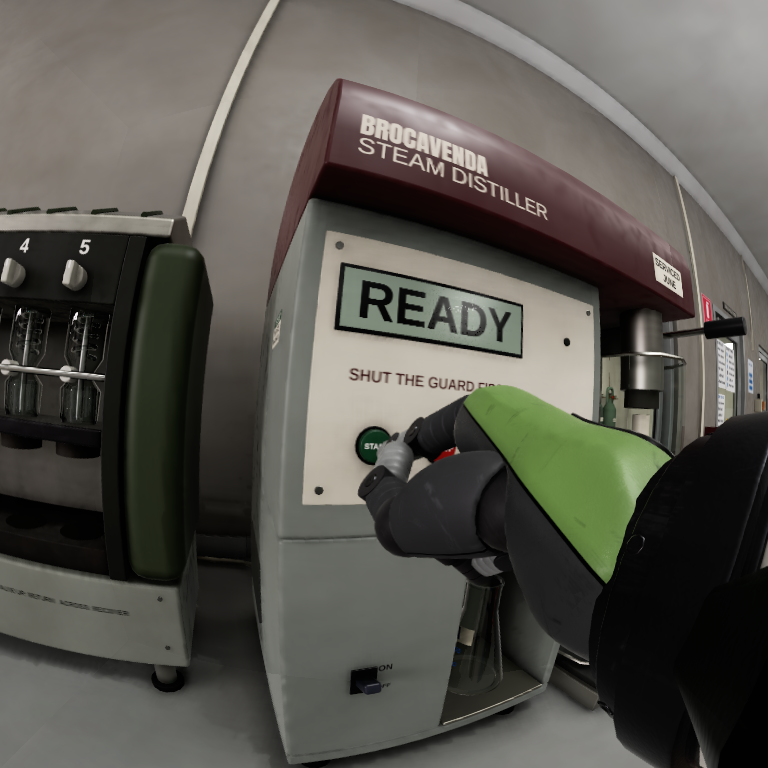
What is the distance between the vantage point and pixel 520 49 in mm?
1140

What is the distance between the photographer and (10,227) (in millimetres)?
238

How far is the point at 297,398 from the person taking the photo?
228 mm

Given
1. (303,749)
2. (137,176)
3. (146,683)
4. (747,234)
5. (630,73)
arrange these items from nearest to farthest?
(303,749) < (146,683) < (137,176) < (630,73) < (747,234)

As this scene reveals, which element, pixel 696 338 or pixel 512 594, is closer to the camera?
pixel 512 594

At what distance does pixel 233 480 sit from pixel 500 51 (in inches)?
74.05

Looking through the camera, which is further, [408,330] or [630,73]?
[630,73]

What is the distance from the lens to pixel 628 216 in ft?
1.068

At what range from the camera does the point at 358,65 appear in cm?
88.5

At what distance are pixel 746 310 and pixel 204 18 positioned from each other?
4073mm

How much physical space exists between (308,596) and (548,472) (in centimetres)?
21.7

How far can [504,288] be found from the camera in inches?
11.45

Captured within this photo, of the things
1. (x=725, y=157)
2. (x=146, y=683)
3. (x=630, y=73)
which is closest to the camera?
(x=146, y=683)

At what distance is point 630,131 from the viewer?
1.457 meters

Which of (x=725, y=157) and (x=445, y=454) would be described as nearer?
(x=445, y=454)

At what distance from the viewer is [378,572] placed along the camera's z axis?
0.801 feet

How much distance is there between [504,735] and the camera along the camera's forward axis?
0.901 feet

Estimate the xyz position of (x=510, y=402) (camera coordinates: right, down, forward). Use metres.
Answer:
(0.038, 0.005, 0.108)

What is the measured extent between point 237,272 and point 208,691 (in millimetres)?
769

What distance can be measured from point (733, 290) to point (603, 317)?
3013 millimetres

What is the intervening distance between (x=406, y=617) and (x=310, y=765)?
0.209 meters

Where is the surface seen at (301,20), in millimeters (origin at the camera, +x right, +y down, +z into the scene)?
(-271, -1196, 814)

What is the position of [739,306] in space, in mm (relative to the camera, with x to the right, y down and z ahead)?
(2917, -636, 2086)
